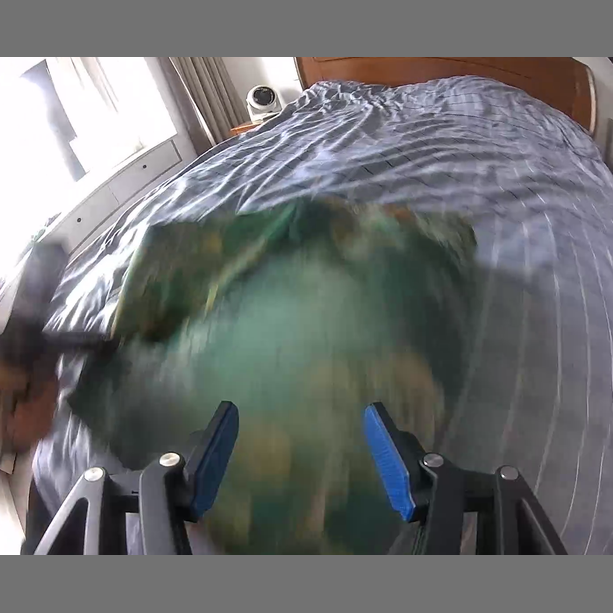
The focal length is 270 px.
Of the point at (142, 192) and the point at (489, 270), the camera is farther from the point at (142, 192).
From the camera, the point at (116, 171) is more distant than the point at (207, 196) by 0.8 m.
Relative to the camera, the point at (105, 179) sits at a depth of 1.3 m.
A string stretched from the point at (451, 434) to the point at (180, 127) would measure 2.3 m.
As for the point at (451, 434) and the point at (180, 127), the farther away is the point at (180, 127).
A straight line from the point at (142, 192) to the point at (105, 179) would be 0.3 m long.
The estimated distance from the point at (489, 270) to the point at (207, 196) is 0.5 m.
